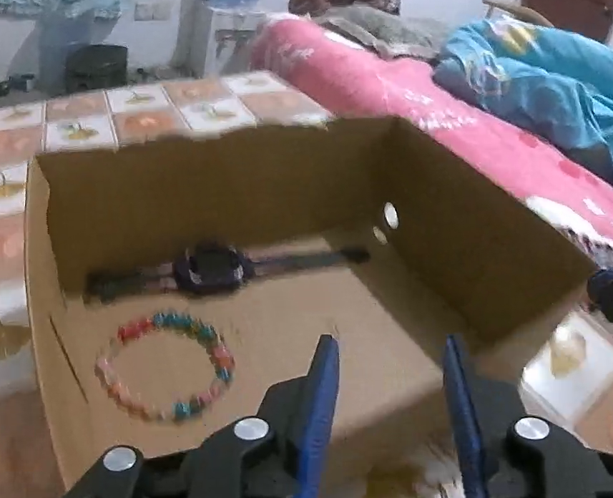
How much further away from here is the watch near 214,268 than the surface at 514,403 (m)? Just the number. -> 0.245
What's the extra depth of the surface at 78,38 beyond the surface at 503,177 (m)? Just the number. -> 1.134
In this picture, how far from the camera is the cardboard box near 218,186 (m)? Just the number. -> 0.318
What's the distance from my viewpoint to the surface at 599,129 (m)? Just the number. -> 0.615
